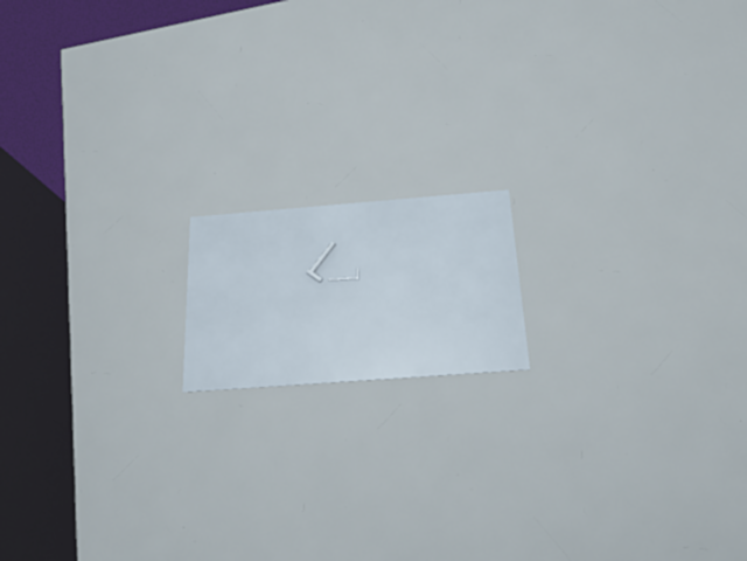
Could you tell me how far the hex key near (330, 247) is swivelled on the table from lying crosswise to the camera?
Around 54°
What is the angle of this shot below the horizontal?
Around 70°
